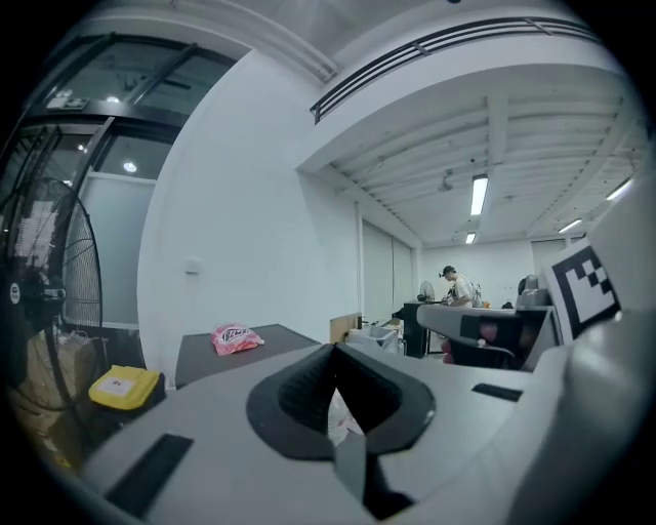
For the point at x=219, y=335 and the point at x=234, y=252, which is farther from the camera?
The point at x=234, y=252 sits farther back.
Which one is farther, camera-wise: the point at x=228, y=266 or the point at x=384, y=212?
I think the point at x=384, y=212.
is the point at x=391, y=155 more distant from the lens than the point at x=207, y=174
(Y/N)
Y
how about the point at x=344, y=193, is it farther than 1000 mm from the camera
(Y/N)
Y
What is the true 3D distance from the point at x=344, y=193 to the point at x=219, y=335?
Estimated: 2151 mm.
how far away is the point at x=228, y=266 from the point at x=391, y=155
I'd say 2046 mm.
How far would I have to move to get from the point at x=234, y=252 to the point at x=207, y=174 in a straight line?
I get 652 mm.
